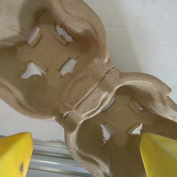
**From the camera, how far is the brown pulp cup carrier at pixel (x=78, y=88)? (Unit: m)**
0.119

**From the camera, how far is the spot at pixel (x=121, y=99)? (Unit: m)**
0.162

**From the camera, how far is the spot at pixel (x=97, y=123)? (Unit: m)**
0.168

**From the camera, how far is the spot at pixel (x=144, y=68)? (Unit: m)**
0.152

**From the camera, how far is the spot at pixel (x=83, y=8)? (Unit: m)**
0.101

